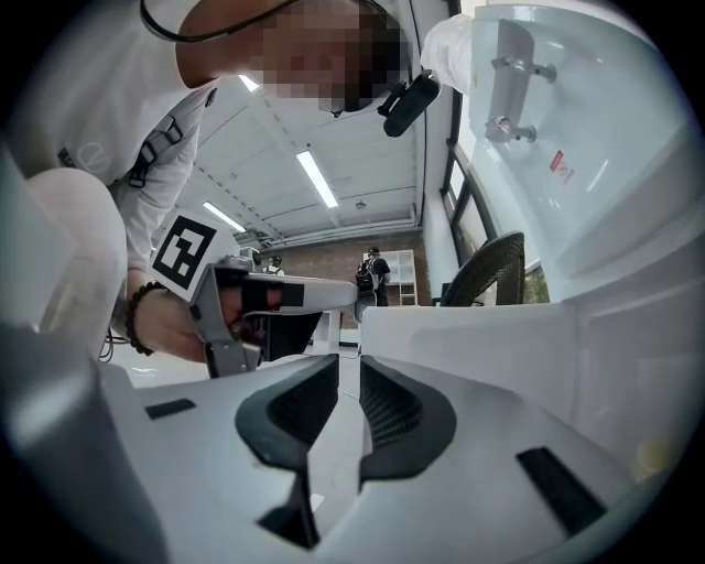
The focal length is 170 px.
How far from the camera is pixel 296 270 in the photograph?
4180mm

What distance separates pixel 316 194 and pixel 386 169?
137.7 cm

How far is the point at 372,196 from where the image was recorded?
314.8cm

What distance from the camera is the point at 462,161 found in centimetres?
146.3

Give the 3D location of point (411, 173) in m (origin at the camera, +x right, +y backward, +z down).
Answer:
(1.030, -2.538, -1.750)

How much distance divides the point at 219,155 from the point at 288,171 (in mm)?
1298

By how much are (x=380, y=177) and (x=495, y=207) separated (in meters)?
2.061

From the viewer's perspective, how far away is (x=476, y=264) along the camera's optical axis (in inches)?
14.01

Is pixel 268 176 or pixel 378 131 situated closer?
pixel 378 131

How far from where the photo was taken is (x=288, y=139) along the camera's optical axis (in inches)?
76.40

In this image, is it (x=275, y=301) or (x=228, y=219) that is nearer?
(x=275, y=301)

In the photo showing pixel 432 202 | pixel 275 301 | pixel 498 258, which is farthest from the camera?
pixel 432 202

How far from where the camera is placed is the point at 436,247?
7.818ft

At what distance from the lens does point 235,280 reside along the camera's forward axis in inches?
4.78

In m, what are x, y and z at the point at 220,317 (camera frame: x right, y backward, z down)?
(-0.108, -0.114, 0.036)

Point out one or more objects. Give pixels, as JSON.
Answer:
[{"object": "door panel", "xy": [497, 346]}]

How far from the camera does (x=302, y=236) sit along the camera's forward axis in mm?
3999

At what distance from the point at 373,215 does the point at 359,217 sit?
344mm
